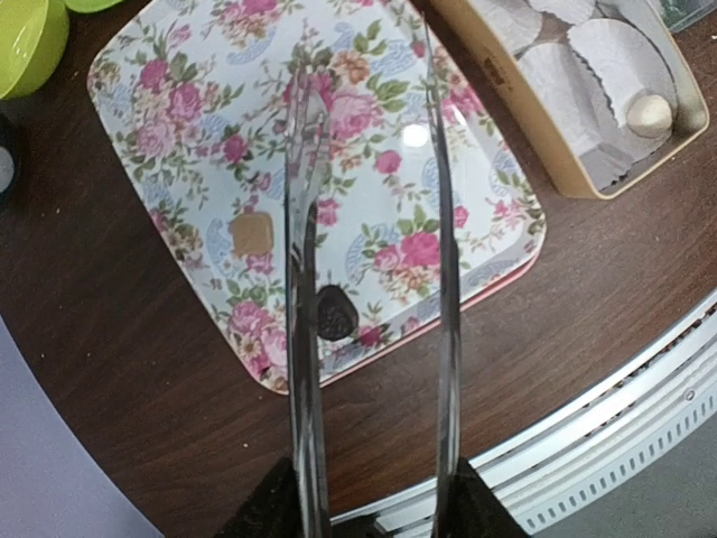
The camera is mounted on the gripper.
1. How far away from the viewer does pixel column 158, row 71 sit? Give it in inches.
8.5
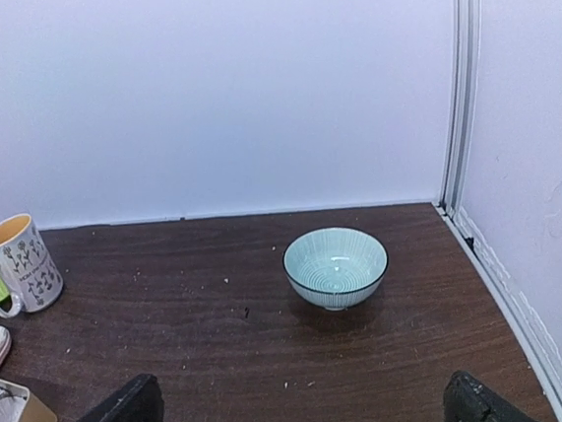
2. How far away from the viewer does pixel column 539, row 158 sit? Give it in inches.
12.4
